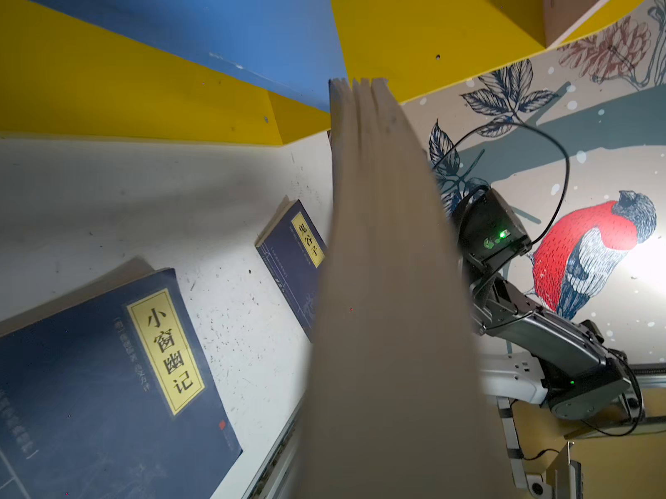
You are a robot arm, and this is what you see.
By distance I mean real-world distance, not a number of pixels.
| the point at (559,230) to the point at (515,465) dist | 580 mm |
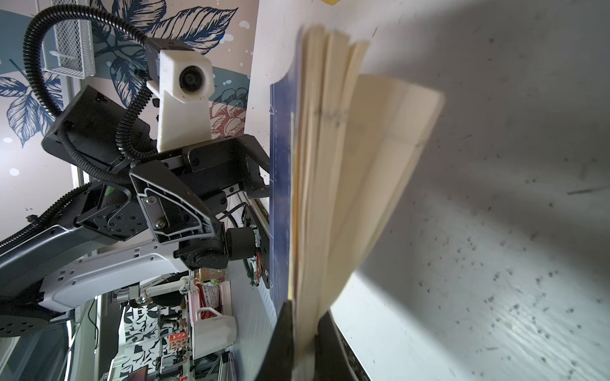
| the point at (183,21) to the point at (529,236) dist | 706 mm |
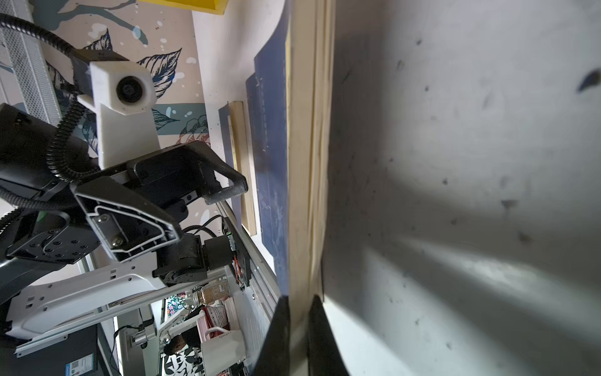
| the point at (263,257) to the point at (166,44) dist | 634 mm |
